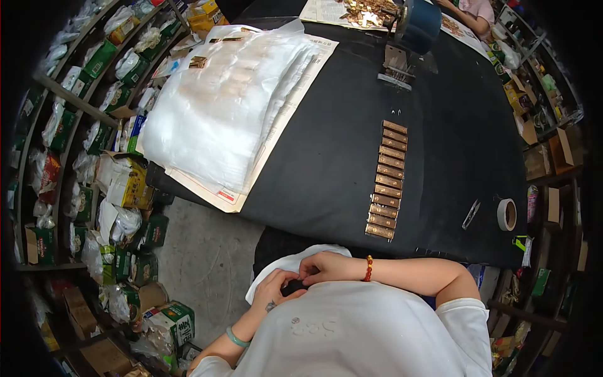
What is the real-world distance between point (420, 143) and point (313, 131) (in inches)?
9.96

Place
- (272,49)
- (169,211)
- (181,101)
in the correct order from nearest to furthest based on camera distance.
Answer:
(272,49), (181,101), (169,211)

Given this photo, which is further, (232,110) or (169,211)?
(169,211)

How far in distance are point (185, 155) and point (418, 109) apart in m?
0.557

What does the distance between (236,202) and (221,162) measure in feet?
0.271

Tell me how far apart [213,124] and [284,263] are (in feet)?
1.054

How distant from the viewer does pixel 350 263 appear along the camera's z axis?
11.98 inches

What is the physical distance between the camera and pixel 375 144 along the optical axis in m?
0.372

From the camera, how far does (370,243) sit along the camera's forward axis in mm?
347

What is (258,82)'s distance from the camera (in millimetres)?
308

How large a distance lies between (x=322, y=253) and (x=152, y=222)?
117.9 cm

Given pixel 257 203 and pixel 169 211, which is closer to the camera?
pixel 257 203

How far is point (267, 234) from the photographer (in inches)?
19.72

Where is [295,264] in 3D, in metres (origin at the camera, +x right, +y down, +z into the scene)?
(-0.012, 0.144, 0.394)

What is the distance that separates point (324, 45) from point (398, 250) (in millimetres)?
558

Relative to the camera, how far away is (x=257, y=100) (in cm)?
31.2

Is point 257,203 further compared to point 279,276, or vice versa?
point 257,203

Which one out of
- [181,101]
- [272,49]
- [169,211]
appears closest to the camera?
[272,49]

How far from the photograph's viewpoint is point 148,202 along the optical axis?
0.895m

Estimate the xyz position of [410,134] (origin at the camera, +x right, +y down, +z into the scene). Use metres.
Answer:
(0.250, -0.143, 0.376)

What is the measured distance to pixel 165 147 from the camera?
347 millimetres

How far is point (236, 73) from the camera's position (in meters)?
0.314

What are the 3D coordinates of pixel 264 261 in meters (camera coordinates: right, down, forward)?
(-0.085, 0.148, 0.423)
